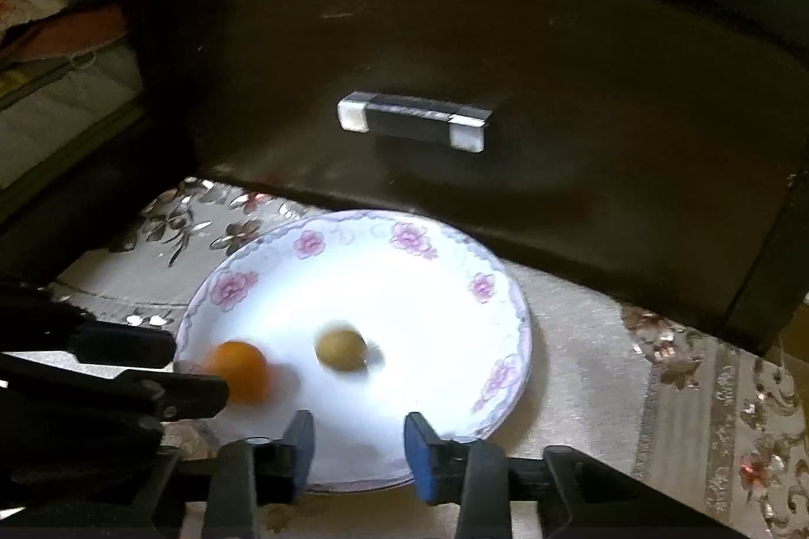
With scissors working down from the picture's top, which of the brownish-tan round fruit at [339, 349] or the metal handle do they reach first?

the metal handle

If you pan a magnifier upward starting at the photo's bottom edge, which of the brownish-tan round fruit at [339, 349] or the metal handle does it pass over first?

the brownish-tan round fruit

